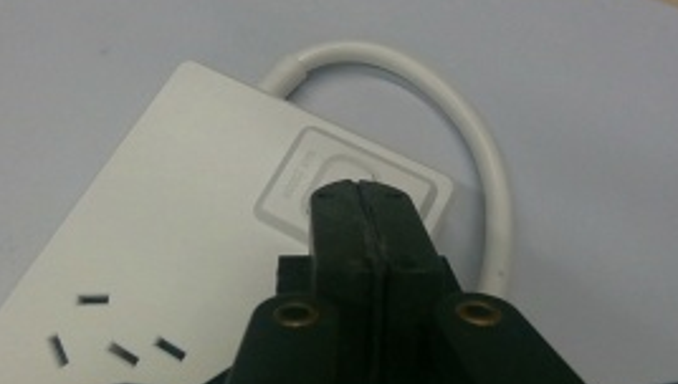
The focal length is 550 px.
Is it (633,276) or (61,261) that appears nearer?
(61,261)

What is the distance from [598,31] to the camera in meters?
0.190

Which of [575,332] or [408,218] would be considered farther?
[575,332]

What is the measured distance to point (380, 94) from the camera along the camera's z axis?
181mm

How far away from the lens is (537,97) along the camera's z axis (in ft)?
0.591

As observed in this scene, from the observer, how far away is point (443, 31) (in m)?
0.191

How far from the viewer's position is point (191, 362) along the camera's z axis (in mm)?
125

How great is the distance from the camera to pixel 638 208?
6.48 inches

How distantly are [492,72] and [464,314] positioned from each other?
13.0 centimetres

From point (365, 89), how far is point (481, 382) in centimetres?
13.4

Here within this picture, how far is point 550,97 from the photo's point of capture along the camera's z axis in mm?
180

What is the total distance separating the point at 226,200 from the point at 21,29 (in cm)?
12.2

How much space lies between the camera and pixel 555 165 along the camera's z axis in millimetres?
171

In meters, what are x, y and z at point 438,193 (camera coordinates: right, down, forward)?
(0.025, 0.000, 0.140)

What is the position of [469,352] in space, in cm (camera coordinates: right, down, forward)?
(1.5, 1.9, 6.4)

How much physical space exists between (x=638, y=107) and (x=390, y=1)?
8.8 cm

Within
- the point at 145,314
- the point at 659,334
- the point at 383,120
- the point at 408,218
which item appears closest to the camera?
the point at 408,218

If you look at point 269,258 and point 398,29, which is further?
point 398,29

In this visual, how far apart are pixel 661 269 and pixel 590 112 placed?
0.052m

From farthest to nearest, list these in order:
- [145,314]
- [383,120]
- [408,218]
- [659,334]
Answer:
1. [383,120]
2. [659,334]
3. [145,314]
4. [408,218]

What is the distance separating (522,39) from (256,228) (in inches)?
4.53

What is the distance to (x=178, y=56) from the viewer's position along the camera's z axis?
0.189 metres

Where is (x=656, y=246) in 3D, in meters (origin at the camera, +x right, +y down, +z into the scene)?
(0.089, 0.015, 0.160)
